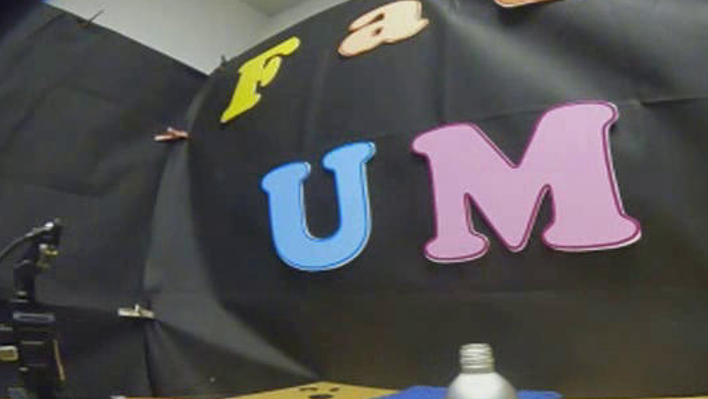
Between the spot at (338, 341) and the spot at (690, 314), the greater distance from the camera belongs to the spot at (338, 341).
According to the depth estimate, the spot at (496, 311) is 0.60 m from the camera.
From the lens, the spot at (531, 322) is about 0.56 m away.
